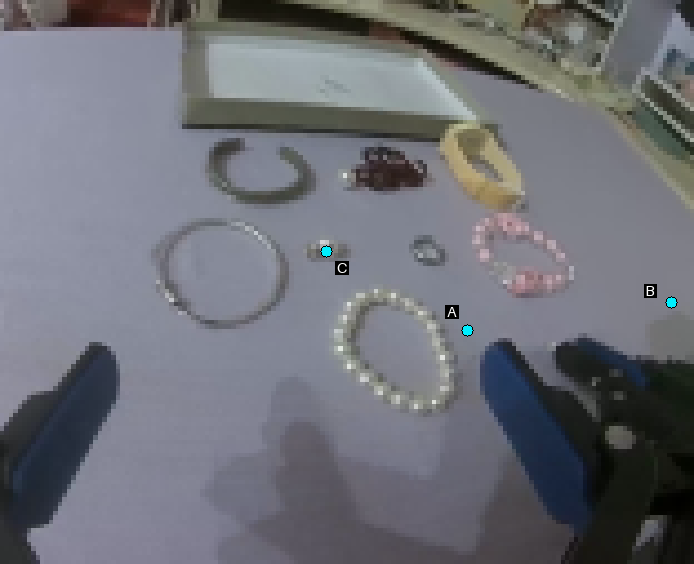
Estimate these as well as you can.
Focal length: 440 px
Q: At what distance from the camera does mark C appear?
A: 24.9 cm.
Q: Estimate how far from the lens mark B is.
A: 33.9 cm.
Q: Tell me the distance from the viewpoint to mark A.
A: 24.8 cm.
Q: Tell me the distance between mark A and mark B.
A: 26.1 cm.
